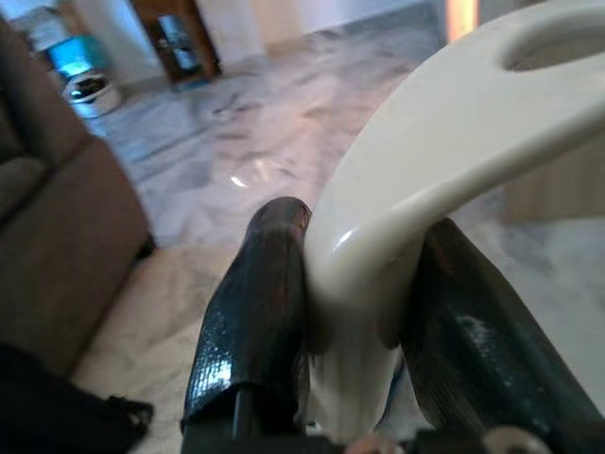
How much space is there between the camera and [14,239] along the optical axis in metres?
0.869

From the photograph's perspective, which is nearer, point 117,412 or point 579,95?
point 579,95

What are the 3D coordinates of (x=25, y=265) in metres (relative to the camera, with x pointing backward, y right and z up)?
(-0.884, -0.637, -0.104)

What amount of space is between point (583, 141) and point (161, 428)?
41.23 inches

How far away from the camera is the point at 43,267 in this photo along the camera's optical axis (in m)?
0.918

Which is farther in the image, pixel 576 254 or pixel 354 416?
pixel 576 254

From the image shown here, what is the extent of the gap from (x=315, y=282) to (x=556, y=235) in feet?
3.648

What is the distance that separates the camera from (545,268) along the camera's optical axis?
917mm

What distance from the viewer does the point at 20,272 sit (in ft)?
2.868

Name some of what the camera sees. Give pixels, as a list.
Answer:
- dustpan [444, 142]

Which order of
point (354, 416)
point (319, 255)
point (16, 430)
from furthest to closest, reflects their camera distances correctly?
point (16, 430), point (354, 416), point (319, 255)

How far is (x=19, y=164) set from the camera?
91.6 cm

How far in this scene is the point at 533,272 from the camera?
918 mm

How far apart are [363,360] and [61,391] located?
3.392 feet

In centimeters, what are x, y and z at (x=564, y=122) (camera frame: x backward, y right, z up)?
(-6.9, 4.7, 1.8)

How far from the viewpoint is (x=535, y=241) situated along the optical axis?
0.975m

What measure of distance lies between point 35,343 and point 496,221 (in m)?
1.212

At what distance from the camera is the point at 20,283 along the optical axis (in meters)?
0.874
